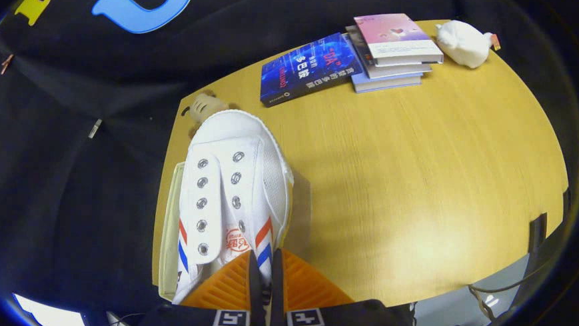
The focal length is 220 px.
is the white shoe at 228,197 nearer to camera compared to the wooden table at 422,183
Yes.
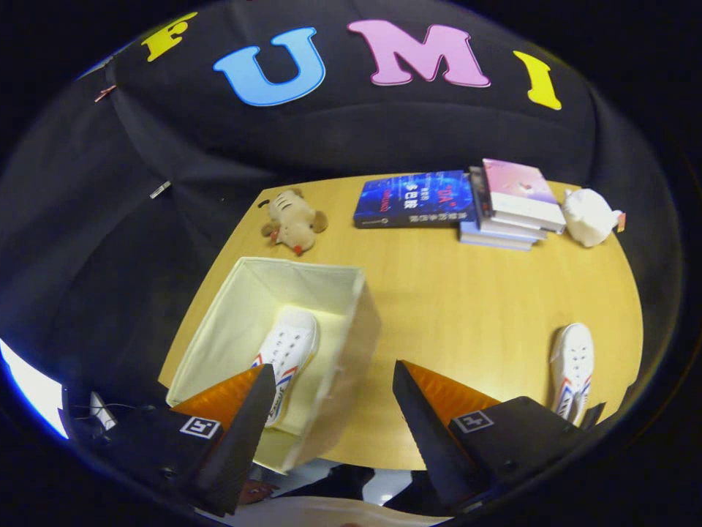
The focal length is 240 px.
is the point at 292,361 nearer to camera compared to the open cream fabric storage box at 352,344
No.
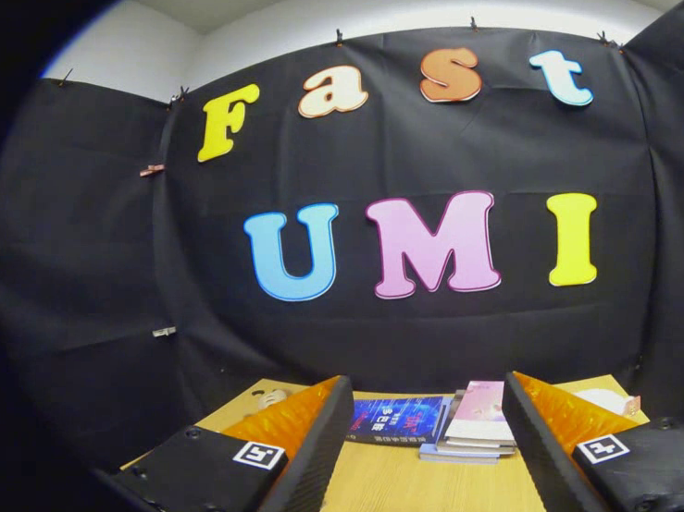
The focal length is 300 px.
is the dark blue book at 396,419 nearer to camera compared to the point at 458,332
Yes.
